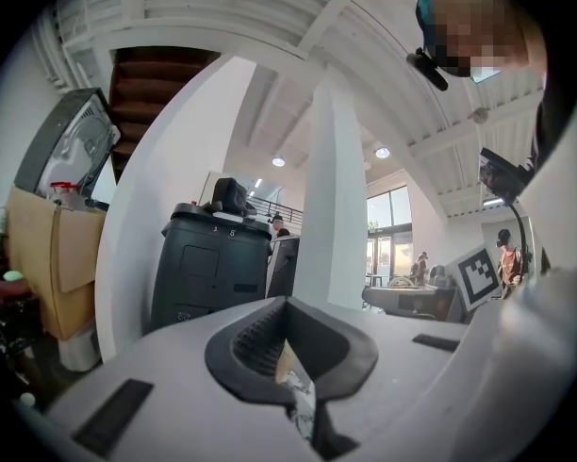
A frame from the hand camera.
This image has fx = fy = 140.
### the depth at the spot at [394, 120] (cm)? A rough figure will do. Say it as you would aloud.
One hundred nineteen centimetres.

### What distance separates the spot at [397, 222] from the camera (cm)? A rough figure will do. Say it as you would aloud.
Four hundred sixty-five centimetres.

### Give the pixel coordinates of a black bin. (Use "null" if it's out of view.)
[207, 268]

